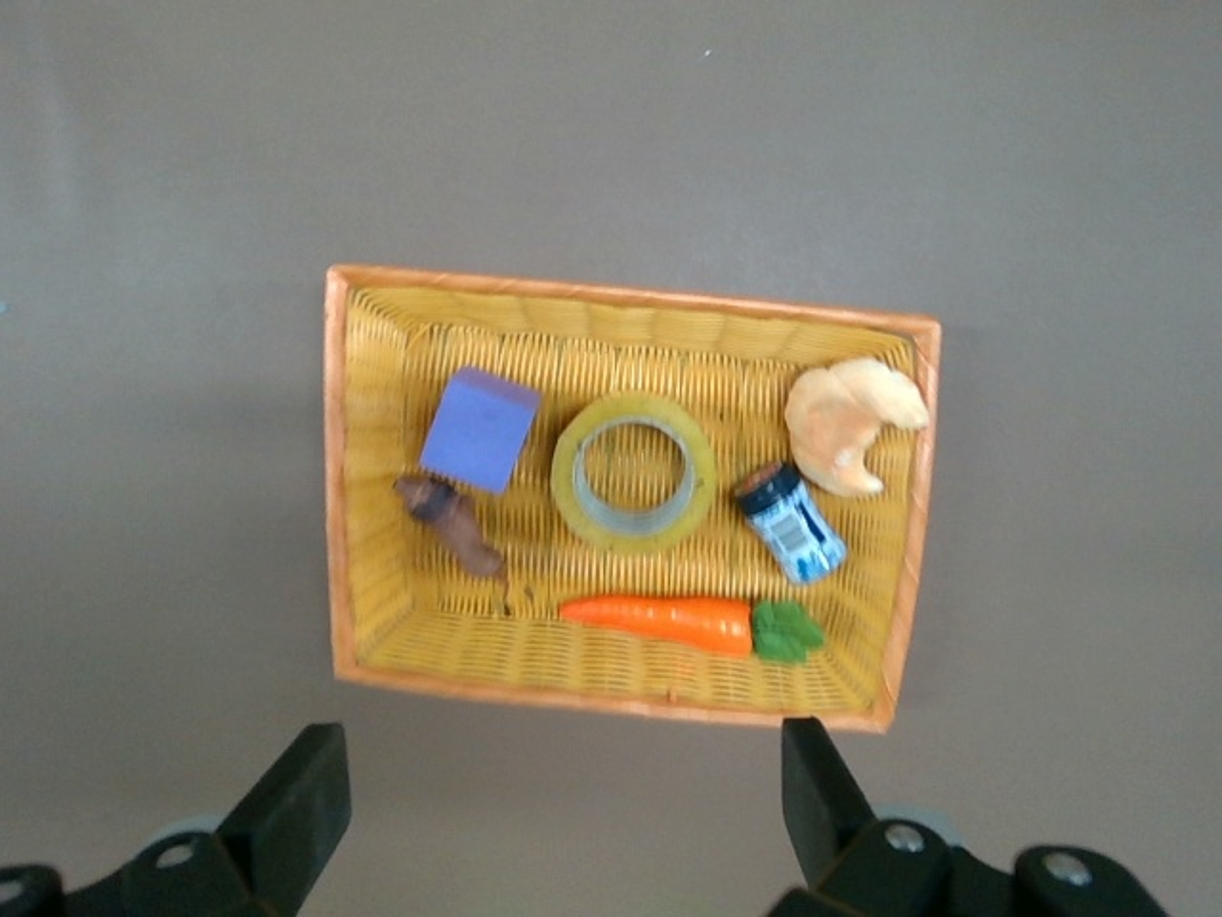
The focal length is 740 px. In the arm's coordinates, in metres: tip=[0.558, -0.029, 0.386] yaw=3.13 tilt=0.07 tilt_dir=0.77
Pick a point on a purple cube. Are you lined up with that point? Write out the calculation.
Purple cube: pixel (482, 425)
Going straight down, the gripper lands at: (623, 454)
Offset right in the picture ≈ -0.088 m
Offset up in the picture ≈ 0.031 m
Picture right, in the arm's axes = (cos(yaw), sin(yaw)) = (cos(3.13), sin(3.13)) = (-1.000, 0.012)
Picture up, in the arm's axes = (-sin(yaw), cos(yaw)) = (-0.012, -1.000)
Move = offset right × picture right + offset up × picture up = -0.088 × (-1.000, 0.012) + 0.031 × (-0.012, -1.000) = (0.088, -0.032) m
Target = tip + move = (0.558, -0.029) + (0.088, -0.032) = (0.646, -0.061) m
Distance to move = √(0.088² + (-0.032)²) = 0.094 m
Lined up (within 0.02 m)? 0.094 ≥ 0.02, so no
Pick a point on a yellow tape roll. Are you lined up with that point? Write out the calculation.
Yellow tape roll: pixel (608, 526)
Going straight down, the gripper lands at: (623, 454)
Offset right in the picture ≈ -0.010 m
Offset up in the picture ≈ -0.045 m
Picture right, in the arm's axes = (cos(yaw), sin(yaw)) = (cos(3.13), sin(3.13)) = (-1.000, 0.012)
Picture up, in the arm's axes = (-sin(yaw), cos(yaw)) = (-0.012, -1.000)
Move = offset right × picture right + offset up × picture up = -0.010 × (-1.000, 0.012) + (-0.045) × (-0.012, -1.000) = (0.011, 0.045) m
Target = tip + move = (0.558, -0.029) + (0.011, 0.045) = (0.569, 0.016) m
Distance to move = √(0.011² + 0.045²) = 0.046 m
Lined up (within 0.02 m)? 0.046 ≥ 0.02, so no
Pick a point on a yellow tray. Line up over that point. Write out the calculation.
Yellow tray: pixel (417, 625)
Going straight down, the gripper lands at: (623, 454)
Offset right in the picture ≈ -0.153 m
Offset up in the picture ≈ -0.123 m
Picture right, in the arm's axes = (cos(yaw), sin(yaw)) = (cos(3.13), sin(3.13)) = (-1.000, 0.012)
Picture up, in the arm's axes = (-sin(yaw), cos(yaw)) = (-0.012, -1.000)
Move = offset right × picture right + offset up × picture up = -0.153 × (-1.000, 0.012) + (-0.123) × (-0.012, -1.000) = (0.154, 0.121) m
Target = tip + move = (0.558, -0.029) + (0.154, 0.121) = (0.712, 0.092) m
Distance to move = √(0.154² + 0.121²) = 0.196 m
Already lined up (within 0.02 m)? 0.196 ≥ 0.02, so no
